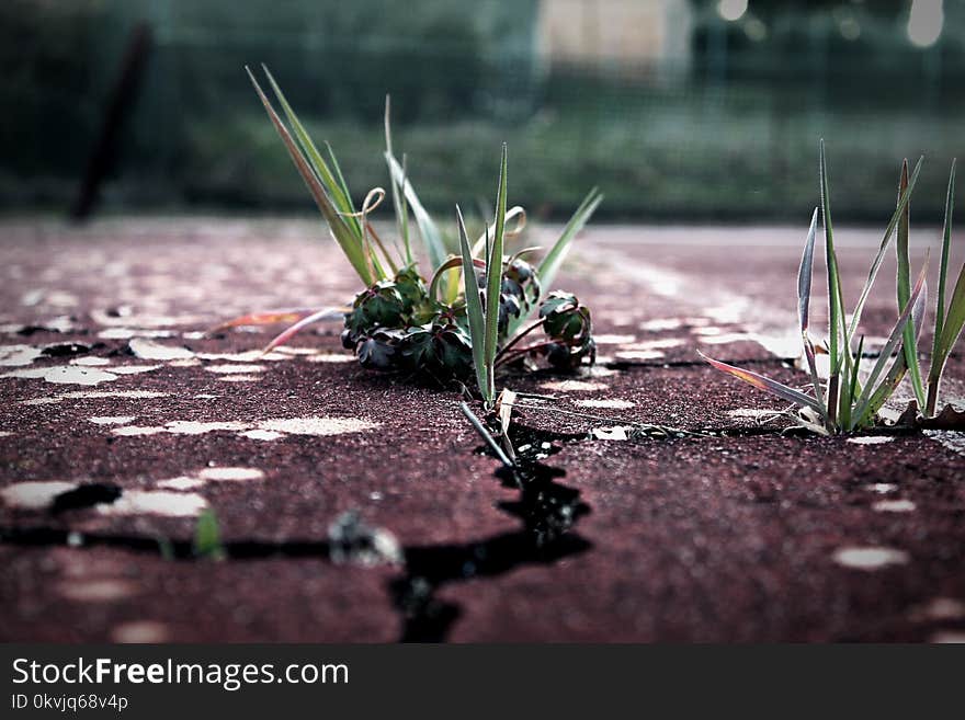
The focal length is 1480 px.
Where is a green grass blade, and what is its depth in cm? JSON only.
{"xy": [495, 274], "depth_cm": 48.7}
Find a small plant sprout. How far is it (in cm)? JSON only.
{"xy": [455, 285], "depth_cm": 56.4}
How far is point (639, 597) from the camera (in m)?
0.352
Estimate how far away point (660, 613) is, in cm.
34.6
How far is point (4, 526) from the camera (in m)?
0.381
